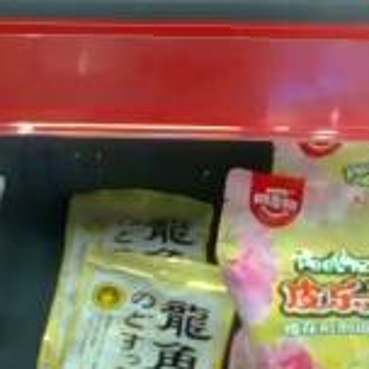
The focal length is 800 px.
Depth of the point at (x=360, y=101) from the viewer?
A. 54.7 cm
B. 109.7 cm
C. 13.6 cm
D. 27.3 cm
D
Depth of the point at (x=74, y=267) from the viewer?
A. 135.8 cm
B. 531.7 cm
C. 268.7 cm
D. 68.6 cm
D
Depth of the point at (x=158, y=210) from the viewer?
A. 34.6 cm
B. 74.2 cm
B
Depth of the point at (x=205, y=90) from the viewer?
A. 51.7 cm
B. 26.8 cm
B
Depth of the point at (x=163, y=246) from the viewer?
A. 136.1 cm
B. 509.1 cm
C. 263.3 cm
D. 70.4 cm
D
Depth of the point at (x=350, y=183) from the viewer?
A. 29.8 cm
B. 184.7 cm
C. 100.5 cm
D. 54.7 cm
D
